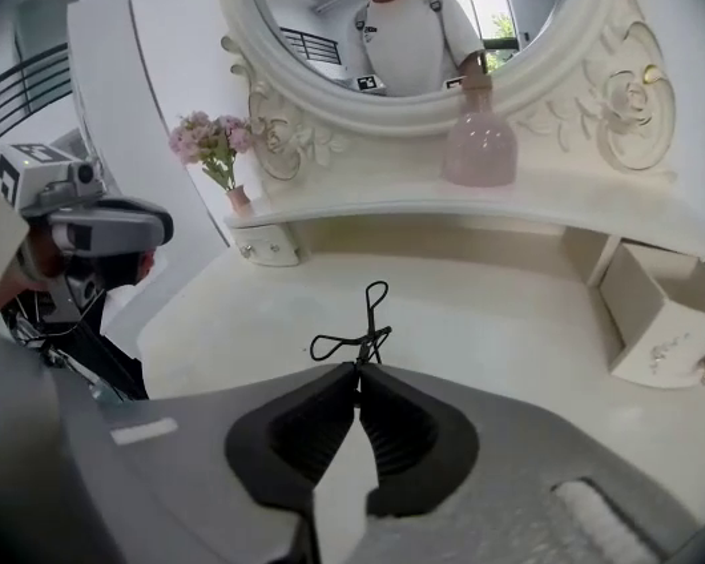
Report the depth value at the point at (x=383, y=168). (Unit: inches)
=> 10.7 inches
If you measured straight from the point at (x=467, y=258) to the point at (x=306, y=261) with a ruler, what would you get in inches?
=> 9.5 inches
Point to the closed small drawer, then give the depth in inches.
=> (x=266, y=248), 12.3 inches
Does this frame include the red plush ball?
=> no
